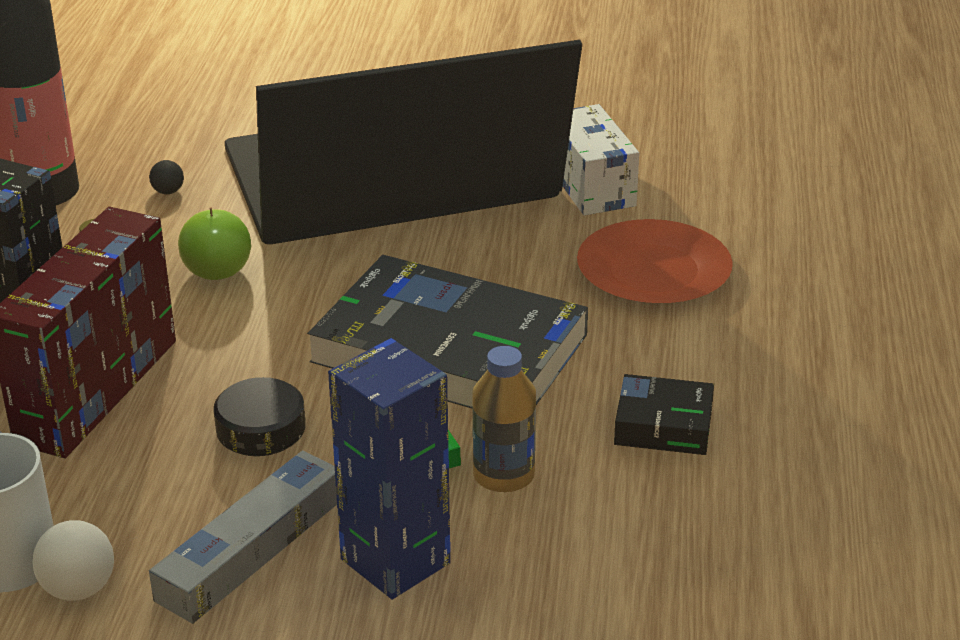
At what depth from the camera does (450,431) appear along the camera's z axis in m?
1.65

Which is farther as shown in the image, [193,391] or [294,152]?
[294,152]

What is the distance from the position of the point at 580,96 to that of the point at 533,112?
33.0 centimetres

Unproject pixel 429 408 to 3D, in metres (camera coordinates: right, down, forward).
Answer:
(-0.040, 0.071, 1.383)

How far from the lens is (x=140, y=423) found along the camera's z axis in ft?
5.44

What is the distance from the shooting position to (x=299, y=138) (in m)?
1.82

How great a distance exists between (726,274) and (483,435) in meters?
0.42

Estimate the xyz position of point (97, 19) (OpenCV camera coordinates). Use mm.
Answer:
(-532, -418, 2404)

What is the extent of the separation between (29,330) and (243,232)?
352mm

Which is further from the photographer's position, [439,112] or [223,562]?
[439,112]

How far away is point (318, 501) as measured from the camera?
1.53 m

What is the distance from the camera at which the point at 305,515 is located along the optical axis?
152.2 cm

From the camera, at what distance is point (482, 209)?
198.2cm

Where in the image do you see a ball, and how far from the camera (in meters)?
(73, 560), 1.421 meters

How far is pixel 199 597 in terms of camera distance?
4.696 ft

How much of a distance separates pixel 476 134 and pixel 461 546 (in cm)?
55.0

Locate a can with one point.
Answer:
(259, 416)

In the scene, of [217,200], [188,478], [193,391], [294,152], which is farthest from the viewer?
[217,200]

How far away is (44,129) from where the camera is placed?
6.353 ft
